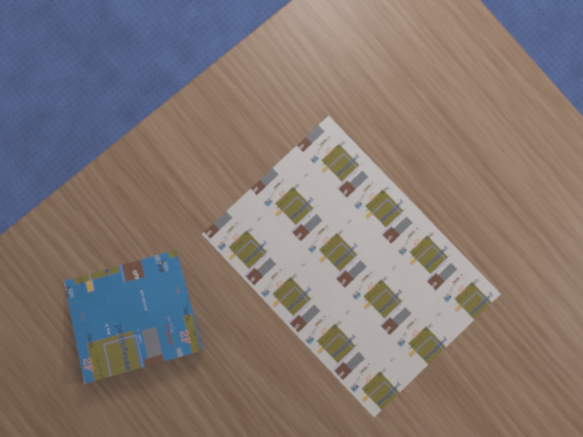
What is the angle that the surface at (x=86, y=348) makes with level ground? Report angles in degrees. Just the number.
10
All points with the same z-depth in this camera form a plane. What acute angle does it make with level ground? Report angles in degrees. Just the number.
5
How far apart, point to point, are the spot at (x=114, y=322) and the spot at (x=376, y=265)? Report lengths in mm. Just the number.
317
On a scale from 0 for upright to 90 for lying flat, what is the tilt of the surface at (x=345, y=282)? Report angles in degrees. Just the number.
90
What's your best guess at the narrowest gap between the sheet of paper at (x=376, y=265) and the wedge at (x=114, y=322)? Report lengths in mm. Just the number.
36
